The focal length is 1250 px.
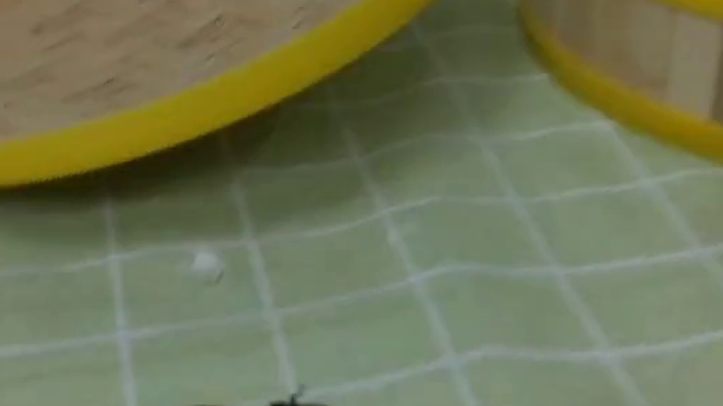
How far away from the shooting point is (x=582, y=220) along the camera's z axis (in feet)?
1.420

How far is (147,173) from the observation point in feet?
1.502

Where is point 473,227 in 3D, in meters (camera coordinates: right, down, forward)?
(0.037, 0.008, 0.427)

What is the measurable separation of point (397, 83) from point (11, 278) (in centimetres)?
17.8

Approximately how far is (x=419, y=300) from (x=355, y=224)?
1.80 inches

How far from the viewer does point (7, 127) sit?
45.6 centimetres

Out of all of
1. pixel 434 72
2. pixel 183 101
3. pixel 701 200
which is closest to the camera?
pixel 183 101

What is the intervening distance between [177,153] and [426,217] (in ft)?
0.333

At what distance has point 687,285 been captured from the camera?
40.5 centimetres

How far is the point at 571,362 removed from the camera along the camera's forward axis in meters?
0.375

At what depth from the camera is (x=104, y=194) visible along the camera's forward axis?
1.473 ft

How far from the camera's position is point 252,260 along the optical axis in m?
0.417

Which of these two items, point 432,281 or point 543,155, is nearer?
point 432,281

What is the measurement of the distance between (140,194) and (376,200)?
8.6 centimetres

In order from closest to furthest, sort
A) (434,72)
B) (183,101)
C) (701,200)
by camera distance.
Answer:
(183,101) < (701,200) < (434,72)

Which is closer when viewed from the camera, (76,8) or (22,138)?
(22,138)

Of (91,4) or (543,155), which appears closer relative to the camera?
(543,155)

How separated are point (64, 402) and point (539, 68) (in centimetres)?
24.6

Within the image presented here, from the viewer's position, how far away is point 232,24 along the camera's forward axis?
1.624ft

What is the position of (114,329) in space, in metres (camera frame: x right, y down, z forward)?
(-0.078, 0.040, 0.390)

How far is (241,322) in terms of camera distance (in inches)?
15.41

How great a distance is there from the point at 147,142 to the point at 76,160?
0.024 m

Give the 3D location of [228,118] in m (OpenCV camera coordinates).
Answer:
(-0.041, -0.026, 0.382)
